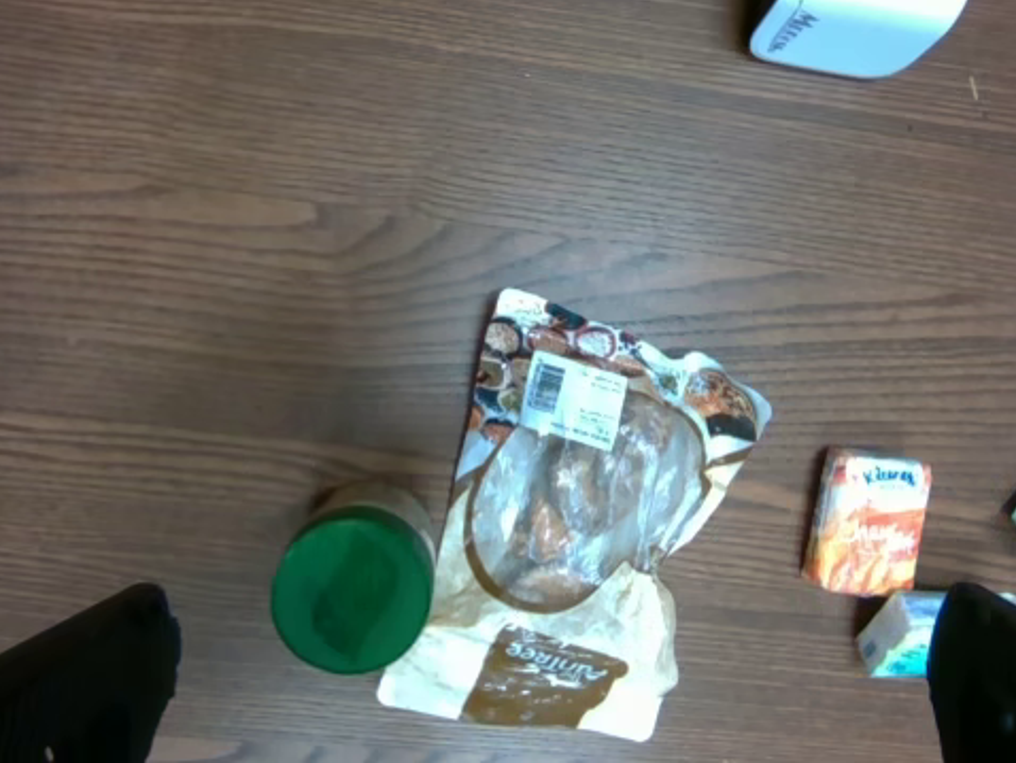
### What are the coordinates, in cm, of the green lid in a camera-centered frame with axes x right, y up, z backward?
(-6.6, -7.6, -28.1)

